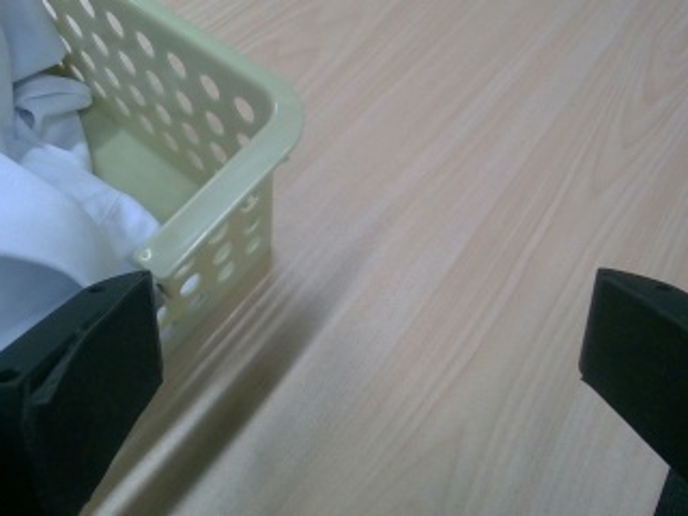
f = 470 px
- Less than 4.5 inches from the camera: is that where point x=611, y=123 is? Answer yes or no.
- No.
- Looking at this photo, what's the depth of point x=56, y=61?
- The distance between the lens and point x=56, y=61 is 7.5 inches.
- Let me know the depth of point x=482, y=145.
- The camera sees point x=482, y=145 at a depth of 9.6 inches.
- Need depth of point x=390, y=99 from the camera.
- Point x=390, y=99 is at a depth of 9.9 inches.
